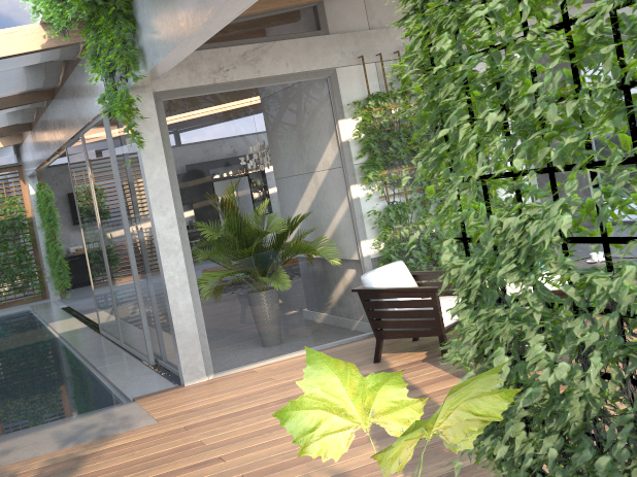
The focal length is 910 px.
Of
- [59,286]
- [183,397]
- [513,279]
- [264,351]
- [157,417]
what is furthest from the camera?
[59,286]

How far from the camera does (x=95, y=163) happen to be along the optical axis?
35.3 feet

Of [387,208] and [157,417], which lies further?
[387,208]

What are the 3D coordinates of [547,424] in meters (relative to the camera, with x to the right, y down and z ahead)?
(0.77, 0.63, 3.10)

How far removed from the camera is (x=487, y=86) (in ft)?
9.99

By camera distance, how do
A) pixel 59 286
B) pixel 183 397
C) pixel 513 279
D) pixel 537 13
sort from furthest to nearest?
pixel 59 286 > pixel 183 397 > pixel 513 279 > pixel 537 13

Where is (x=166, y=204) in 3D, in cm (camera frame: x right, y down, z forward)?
(-136, -31, 823)

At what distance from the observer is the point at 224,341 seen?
8.49m

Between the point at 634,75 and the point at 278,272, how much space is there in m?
6.40

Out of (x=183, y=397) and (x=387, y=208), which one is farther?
(x=387, y=208)

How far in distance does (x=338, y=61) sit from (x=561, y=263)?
6.31 metres

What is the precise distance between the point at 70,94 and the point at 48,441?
5509mm

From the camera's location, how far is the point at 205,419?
6.96 meters

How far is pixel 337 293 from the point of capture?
890 centimetres

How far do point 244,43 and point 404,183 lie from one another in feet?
18.1

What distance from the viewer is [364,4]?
8989 mm

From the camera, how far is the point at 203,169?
27.6 feet

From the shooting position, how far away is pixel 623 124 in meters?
2.41

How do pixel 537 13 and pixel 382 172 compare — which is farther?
pixel 382 172

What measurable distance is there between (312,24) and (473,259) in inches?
235

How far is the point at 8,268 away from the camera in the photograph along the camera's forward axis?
20.4m

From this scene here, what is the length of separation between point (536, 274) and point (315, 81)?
624 centimetres

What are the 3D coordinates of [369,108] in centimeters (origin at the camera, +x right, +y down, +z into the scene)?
(49, -126, 879)
